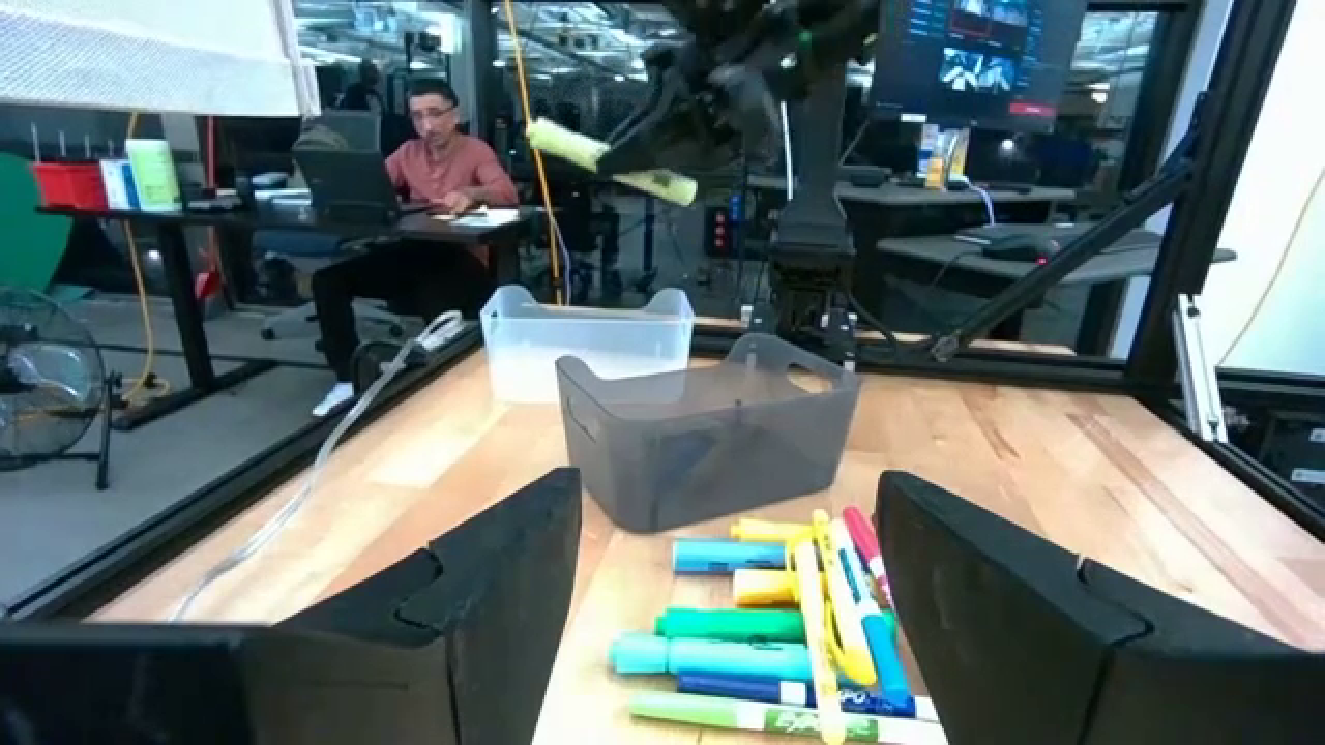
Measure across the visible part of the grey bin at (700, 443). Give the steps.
True size ≈ 19.9 cm
Opposite edges: (568, 449), (852, 414)
Size in the image = √((852 − 568)² + (449 − 414)²) = 286 px
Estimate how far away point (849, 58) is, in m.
0.440
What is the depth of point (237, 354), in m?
3.140
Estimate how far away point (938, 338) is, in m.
0.758
